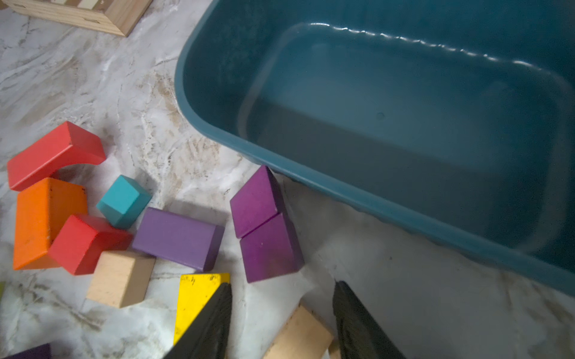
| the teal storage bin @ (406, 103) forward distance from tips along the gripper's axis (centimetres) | 9.9 |
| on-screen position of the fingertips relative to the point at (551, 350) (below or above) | above |
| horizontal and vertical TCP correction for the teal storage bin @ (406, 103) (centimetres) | right 9.2, then up 6.6 |
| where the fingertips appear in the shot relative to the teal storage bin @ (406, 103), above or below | below |
